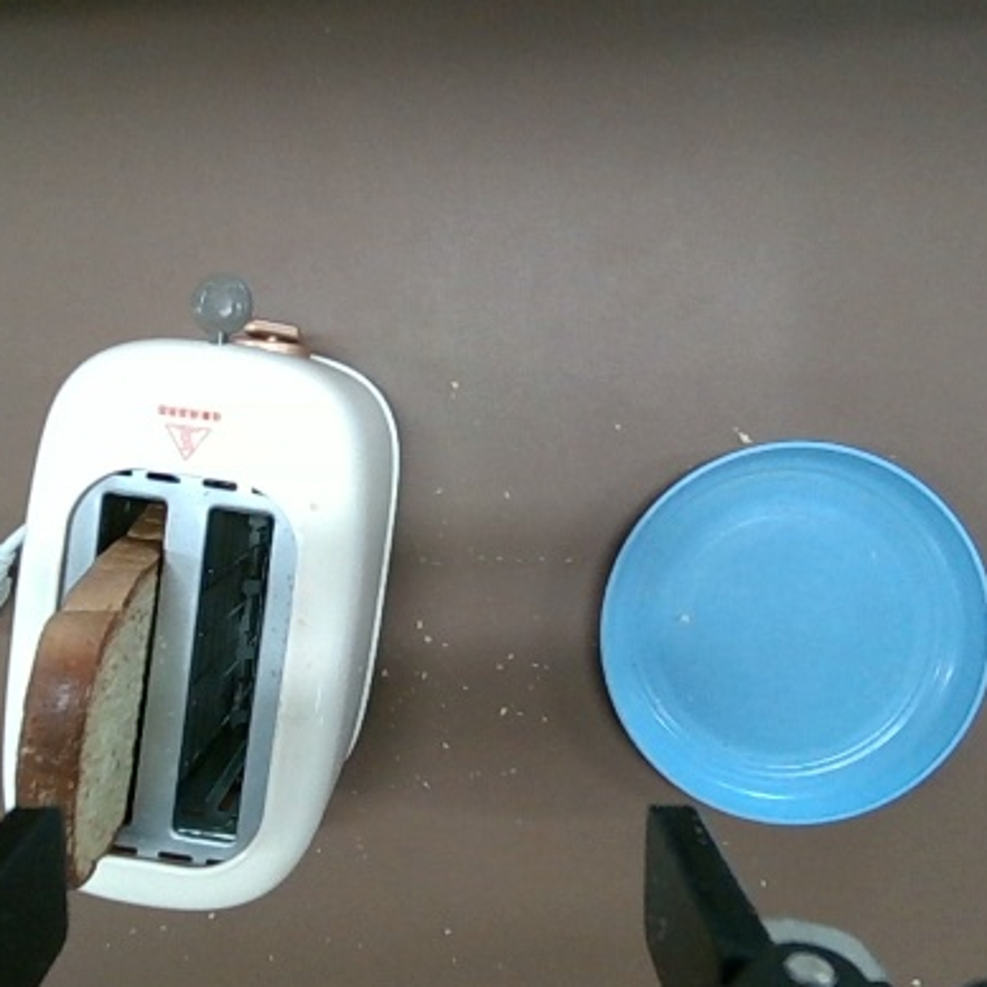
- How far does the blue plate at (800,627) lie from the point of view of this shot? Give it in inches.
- 20.3 inches
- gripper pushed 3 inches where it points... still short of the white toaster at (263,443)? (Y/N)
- Y
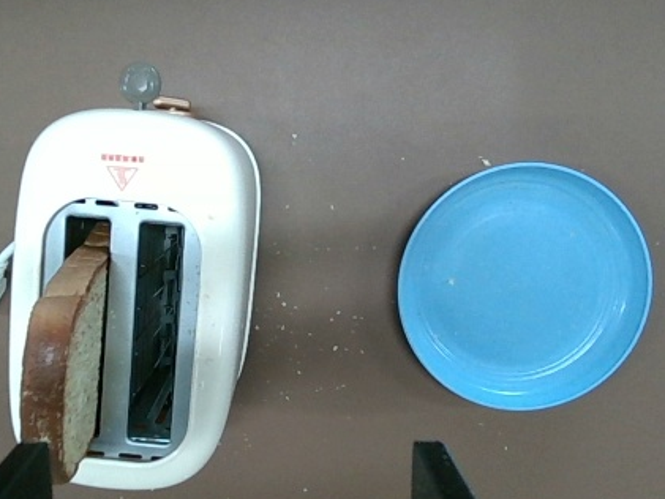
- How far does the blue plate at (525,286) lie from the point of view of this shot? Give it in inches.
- 19.4 inches
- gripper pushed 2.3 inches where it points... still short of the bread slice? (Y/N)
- Y
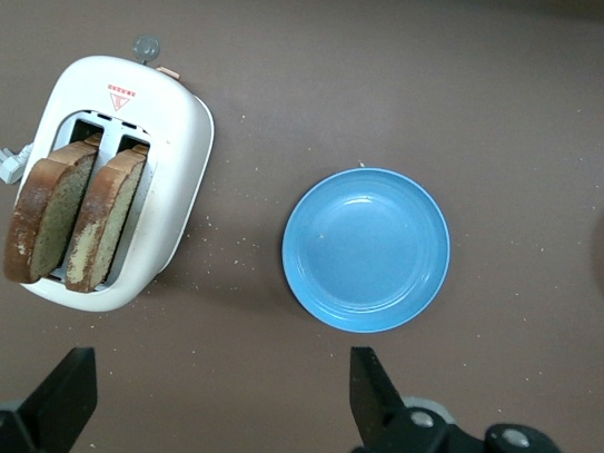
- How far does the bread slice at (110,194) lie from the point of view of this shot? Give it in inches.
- 11.6 inches
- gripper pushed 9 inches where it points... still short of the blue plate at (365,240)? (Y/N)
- Y
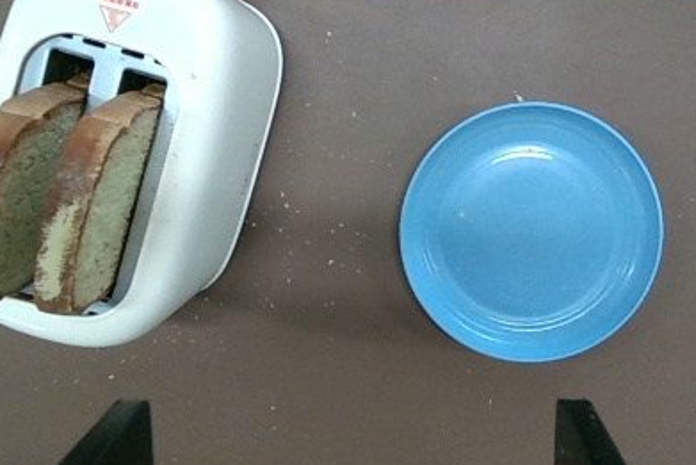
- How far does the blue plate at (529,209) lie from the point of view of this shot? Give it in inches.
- 21.0 inches
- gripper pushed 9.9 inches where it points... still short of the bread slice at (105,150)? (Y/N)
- N
